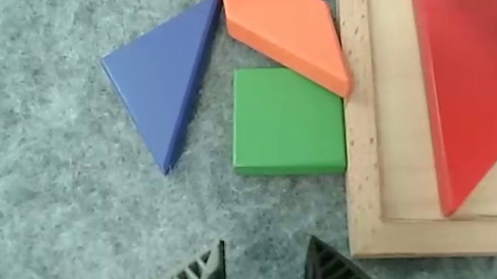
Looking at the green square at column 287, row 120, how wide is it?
34 mm wide.
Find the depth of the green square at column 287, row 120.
Maybe 145 mm.
